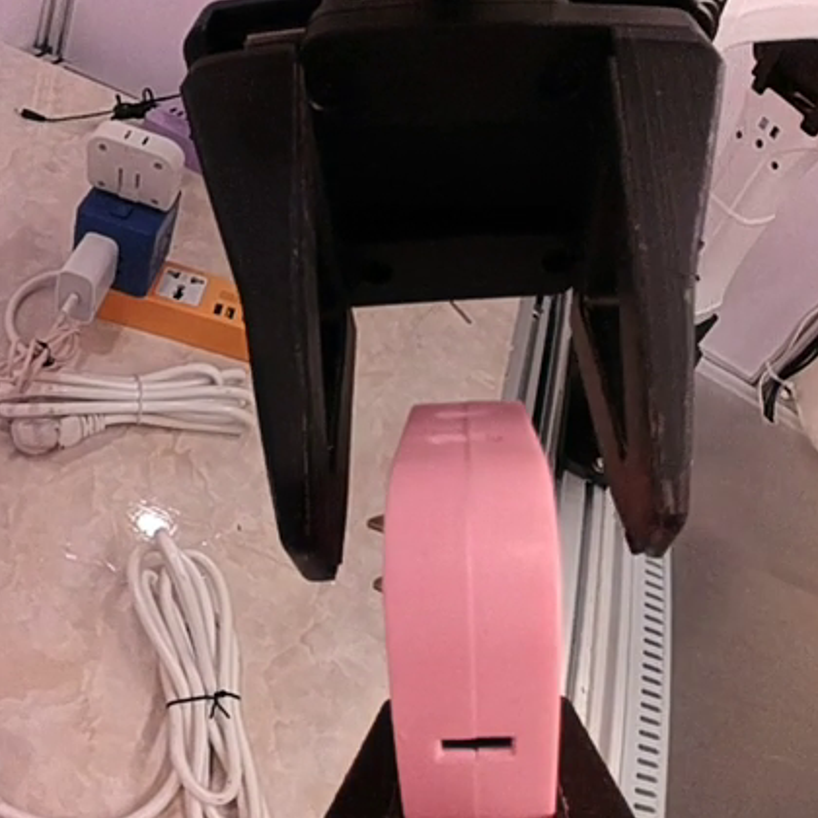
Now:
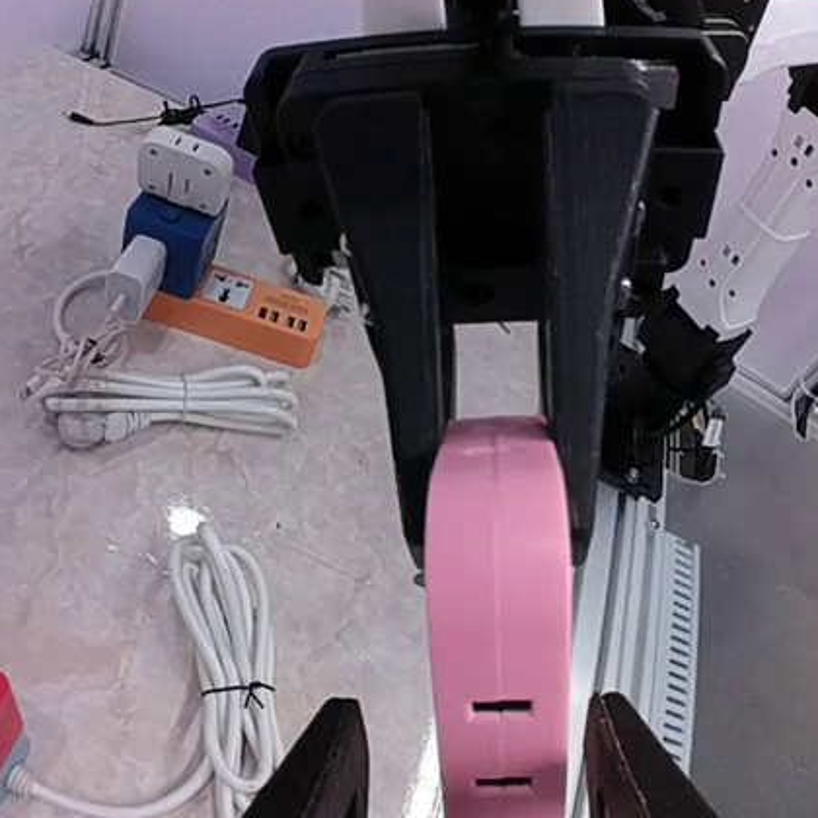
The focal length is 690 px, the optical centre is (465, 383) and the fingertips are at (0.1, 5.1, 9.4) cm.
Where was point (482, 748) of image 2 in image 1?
[453, 791]
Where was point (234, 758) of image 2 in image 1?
[202, 770]
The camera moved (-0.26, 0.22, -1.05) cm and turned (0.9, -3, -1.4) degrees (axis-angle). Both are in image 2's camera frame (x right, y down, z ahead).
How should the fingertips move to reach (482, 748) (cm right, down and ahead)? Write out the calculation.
In image 1: (453, 791)
Lens distortion: too large to triangulate
Depth by eye: about 8.6 cm
Right of the camera: about 0.2 cm
Down from the camera: about 5.1 cm
Offset = (right, down, depth) - fingertips = (0.2, 5.1, 8.6) - (0.1, 5.1, 9.4) = (0.1, 0.0, -0.8) cm
If I closed now, would that point be between the fingertips? yes
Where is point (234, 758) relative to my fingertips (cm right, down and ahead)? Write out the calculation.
In image 1: (202, 770)
Lens distortion: too large to triangulate
Depth by eye: about 28.4 cm
Right of the camera: about -11.1 cm
Down from the camera: about 18.0 cm
Offset = (right, down, depth) - fingertips = (-11.1, 18.0, 28.4) - (0.1, 5.1, 9.4) = (-11.2, 12.9, 19.0) cm
If I closed now, would that point be between the fingertips? no
